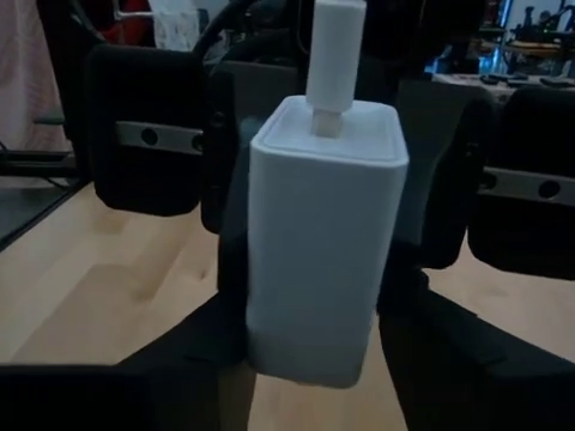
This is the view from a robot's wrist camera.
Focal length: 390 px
Prompt: Where along the depth axis is the spot at (437,135), counting from the camera? In cm, please. Leave out the unit.
Response: 12.1

Prompt: Check whether the spot at (162,322) lies at a greater depth than the spot at (336,97). True or false?
Response: True

Prompt: Not the pixel distance, the real one: how far is the spot at (336,97) from the spot at (241,115)? In cm, please. Leave out the unit.
Response: 6.3

Prompt: Compared with the spot at (241,115), is the spot at (297,159) farther from the camera? True or false?
Response: False

Prompt: I'm checking: the spot at (537,178) further than 30 cm from the camera? True or false?
Response: False

Prompt: So how far is the spot at (367,378) from the spot at (537,178)? In cm, please. Leave out the unit.
Response: 20.3

Prompt: How far is the spot at (437,135) located from the spot at (162,322)? In cm, please. Leave out the unit.
Response: 28.4

